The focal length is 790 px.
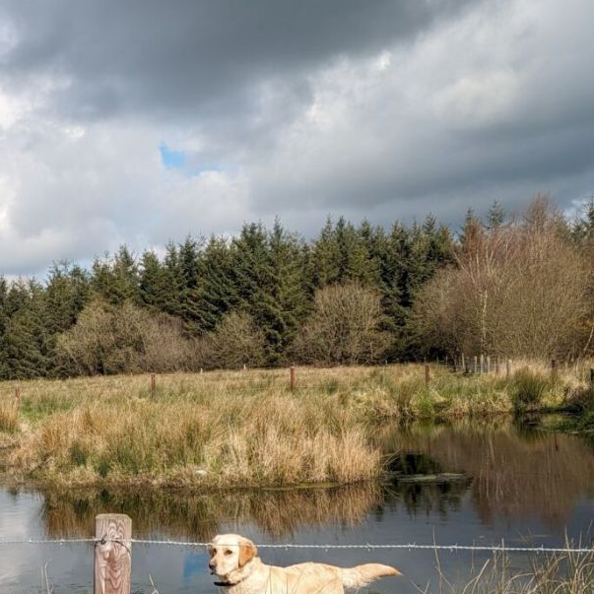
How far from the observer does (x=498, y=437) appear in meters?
20.0

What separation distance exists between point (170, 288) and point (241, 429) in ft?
143

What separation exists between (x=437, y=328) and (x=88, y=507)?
33112mm

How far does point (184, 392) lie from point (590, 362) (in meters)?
16.3

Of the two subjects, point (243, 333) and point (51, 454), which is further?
point (243, 333)

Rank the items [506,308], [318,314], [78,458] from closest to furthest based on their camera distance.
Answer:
1. [78,458]
2. [506,308]
3. [318,314]

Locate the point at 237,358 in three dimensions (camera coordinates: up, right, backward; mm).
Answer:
(-3899, -3754, -49535)

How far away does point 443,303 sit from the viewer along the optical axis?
41.5m

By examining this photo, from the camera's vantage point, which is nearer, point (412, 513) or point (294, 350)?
point (412, 513)

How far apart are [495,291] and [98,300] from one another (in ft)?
98.4

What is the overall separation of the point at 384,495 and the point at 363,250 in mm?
44159

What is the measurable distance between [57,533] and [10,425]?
40.6ft

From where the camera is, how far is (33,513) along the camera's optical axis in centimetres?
1245

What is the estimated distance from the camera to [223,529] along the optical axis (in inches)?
420

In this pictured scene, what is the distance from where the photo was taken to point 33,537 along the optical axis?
1064 centimetres

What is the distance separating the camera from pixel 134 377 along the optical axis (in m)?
38.8

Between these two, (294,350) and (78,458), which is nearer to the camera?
(78,458)

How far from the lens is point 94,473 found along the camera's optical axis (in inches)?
586

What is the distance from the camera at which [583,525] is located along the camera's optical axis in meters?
10.4

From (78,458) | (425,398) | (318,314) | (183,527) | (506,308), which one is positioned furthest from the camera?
(318,314)

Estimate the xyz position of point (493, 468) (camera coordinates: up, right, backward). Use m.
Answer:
(-3.38, 3.85, -15.43)

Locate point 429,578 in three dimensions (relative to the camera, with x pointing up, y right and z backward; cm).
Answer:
(-292, 138, -797)

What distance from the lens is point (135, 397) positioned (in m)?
22.9
